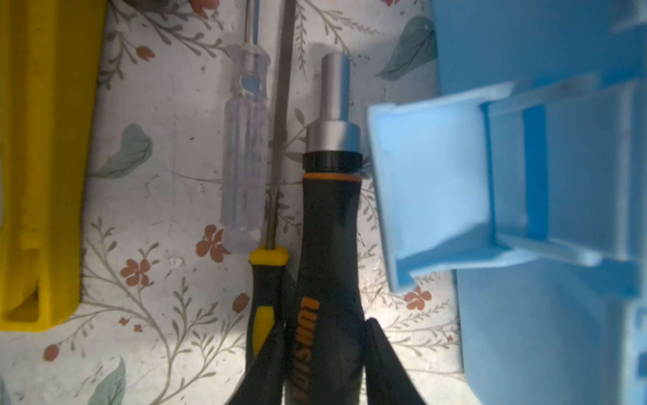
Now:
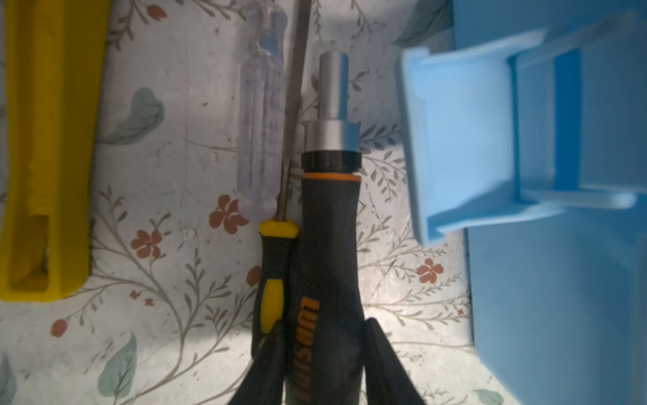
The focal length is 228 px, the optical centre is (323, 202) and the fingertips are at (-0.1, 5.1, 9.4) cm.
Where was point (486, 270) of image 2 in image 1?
[472, 300]
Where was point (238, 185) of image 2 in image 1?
[222, 217]
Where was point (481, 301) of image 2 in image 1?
[469, 330]
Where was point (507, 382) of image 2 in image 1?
out of view
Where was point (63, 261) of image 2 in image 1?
[54, 291]
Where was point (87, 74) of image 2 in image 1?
[78, 114]
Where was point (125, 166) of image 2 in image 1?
[115, 199]
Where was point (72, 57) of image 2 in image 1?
[63, 101]
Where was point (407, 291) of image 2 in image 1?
[395, 317]
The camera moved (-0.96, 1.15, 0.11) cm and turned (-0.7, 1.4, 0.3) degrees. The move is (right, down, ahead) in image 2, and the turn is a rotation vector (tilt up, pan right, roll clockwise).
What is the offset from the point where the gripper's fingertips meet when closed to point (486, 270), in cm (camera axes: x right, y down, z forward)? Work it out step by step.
Same point in image 1: (472, 300)
Lens distortion: small
Without the rotation = (472, 300) rotated by (0.7, -1.4, -0.3) degrees = (464, 294)
Parallax in y = 294 - 270 = 24 px
Pixels from centre = 294 - 202 = 92 px
Depth = (focal length * move down - pixels from centre * move ahead) / parallax = (228 * 1.15 - 92 * 0.11) / 24 = (262.2 - 10.12) / 24 = 252.08 / 24 = 10.5 cm
Right of the camera ≈ 7.5 cm
Down from the camera ≈ 2.9 cm
From the fingertips = (right, down, depth) - fingertips = (7.5, 2.9, 10.5) - (-0.1, 5.1, 9.4) = (7.6, -2.2, 1.1) cm
Between the fingers? no
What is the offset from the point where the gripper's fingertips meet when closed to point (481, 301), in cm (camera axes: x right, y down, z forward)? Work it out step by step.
Same point in image 1: (469, 330)
Lens distortion: small
Without the rotation = (469, 330) rotated by (0.7, -1.4, -0.3) degrees = (461, 324)
Parallax in y = 324 - 301 = 23 px
Pixels from centre = 324 - 202 = 122 px
Depth = (focal length * move down - pixels from centre * move ahead) / parallax = (228 * 1.15 - 122 * 0.11) / 23 = (262.2 - 13.42) / 23 = 248.78 / 23 = 10.8 cm
Right of the camera ≈ 7.5 cm
Down from the camera ≈ 4.4 cm
From the fingertips = (right, down, depth) - fingertips = (7.5, 4.4, 10.8) - (-0.1, 5.1, 9.4) = (7.6, -0.7, 1.4) cm
Between the fingers? no
